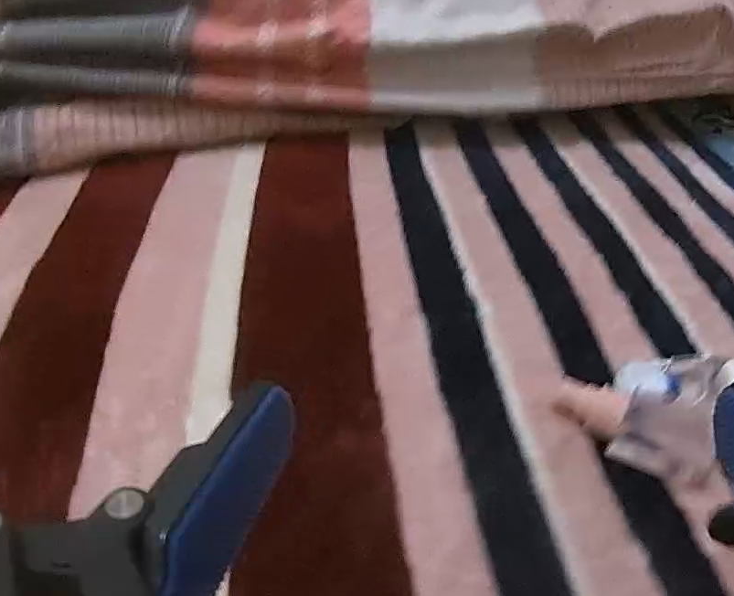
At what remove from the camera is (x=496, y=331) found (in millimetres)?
317

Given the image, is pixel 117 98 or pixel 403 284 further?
pixel 117 98

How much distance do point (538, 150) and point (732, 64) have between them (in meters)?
0.26

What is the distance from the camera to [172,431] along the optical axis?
0.26 metres

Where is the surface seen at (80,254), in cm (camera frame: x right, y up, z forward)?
(-19.6, 2.2, 34.4)

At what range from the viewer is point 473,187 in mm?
440

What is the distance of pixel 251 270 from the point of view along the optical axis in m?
0.35

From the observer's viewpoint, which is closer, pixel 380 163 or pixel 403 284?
pixel 403 284

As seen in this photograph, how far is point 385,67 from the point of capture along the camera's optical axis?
456mm

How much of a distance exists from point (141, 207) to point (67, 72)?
14.6cm

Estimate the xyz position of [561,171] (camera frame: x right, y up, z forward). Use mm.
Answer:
(173, 113, 471)

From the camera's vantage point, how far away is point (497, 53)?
0.46 metres

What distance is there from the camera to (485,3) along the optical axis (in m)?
0.45

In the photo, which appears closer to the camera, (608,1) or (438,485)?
(438,485)

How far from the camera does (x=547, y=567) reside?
211 millimetres

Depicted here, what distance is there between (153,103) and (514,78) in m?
0.33

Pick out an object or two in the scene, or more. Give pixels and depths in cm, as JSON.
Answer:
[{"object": "striped blanket", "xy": [343, 343], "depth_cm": 30.7}]

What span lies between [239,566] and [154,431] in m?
0.08
